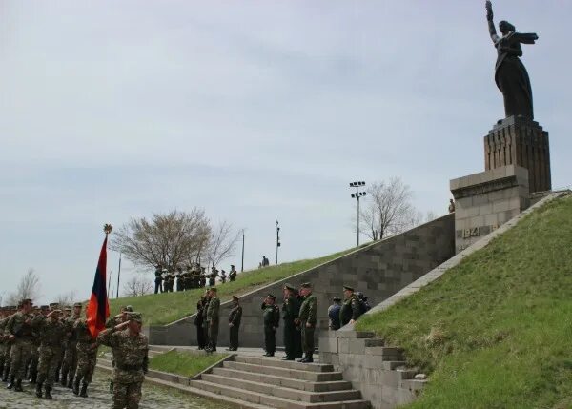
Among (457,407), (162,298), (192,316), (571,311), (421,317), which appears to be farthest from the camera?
(162,298)

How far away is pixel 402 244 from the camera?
21500 millimetres

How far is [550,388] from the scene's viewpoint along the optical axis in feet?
24.6

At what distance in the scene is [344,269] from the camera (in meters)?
20.8

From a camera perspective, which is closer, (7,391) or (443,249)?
(7,391)

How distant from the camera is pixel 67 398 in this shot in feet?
36.0

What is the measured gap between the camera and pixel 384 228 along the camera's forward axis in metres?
54.6

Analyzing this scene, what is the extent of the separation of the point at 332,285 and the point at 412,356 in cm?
1080

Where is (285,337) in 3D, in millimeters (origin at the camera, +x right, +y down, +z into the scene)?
(-10, 2879, 12680)

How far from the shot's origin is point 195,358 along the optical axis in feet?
49.1

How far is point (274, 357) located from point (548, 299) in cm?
604

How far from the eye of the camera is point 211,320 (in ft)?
49.2

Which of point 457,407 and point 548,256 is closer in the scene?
point 457,407

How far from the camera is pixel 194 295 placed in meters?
26.5

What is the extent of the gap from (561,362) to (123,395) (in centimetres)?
585

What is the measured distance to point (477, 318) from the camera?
10125mm

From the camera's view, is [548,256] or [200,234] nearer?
[548,256]

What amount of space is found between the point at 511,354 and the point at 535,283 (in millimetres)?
3139

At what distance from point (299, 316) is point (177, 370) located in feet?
14.4

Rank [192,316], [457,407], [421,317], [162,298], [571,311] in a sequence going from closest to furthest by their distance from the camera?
1. [457,407]
2. [571,311]
3. [421,317]
4. [192,316]
5. [162,298]

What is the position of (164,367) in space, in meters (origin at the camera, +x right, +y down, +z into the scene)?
(-3.17, 4.26, 15.34)

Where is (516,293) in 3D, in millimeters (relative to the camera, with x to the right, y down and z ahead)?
(4278, 1647, 10922)

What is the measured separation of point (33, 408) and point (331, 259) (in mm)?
14083
